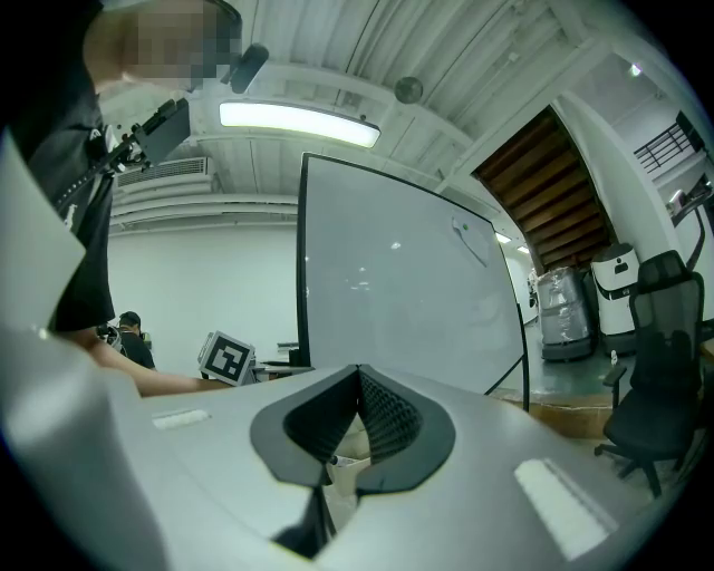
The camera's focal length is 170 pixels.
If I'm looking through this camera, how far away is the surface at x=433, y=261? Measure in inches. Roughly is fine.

21 in, roughly.

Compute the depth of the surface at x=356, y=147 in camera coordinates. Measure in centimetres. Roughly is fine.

Maybe 124 cm.

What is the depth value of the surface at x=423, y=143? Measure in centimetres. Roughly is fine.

Close to 134 cm.

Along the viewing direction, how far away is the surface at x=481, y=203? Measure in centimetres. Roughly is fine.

Its depth is about 194 cm.

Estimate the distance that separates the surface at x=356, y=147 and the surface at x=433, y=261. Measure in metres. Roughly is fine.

Around 1.33 m, point to point.

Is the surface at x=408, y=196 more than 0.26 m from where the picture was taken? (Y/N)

Y

